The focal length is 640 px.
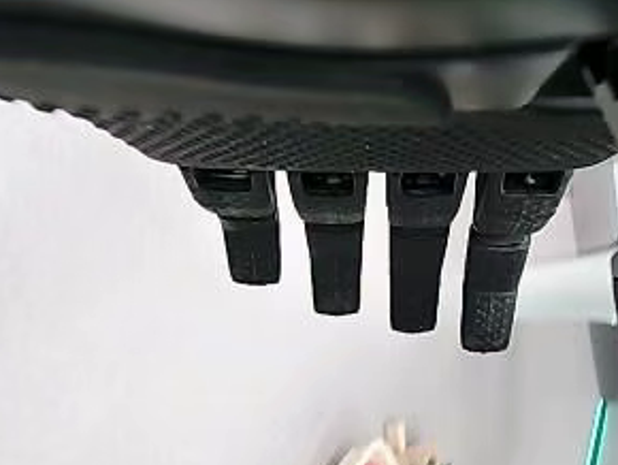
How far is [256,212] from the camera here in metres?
0.147

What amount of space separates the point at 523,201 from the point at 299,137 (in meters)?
0.056

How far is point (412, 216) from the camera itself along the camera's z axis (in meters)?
0.134

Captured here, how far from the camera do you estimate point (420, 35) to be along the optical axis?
5.7 cm

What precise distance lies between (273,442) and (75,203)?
19.83 inches

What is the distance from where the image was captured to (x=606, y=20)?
0.054 metres

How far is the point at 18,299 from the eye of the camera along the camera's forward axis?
0.767m

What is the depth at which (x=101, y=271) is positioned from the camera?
2.838 ft

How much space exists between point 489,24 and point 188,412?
94.3 cm

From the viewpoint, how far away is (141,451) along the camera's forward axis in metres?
0.854

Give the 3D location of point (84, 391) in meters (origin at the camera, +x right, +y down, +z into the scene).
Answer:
(-0.279, 0.197, 0.807)

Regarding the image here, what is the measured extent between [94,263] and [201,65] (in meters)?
0.843

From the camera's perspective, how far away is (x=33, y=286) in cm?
78.6

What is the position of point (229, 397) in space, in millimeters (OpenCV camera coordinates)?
(-128, 261, 1014)

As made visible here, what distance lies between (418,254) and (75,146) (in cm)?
79.7

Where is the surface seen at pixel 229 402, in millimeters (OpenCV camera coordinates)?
(-128, 268, 1012)

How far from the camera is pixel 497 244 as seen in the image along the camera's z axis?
0.147 metres
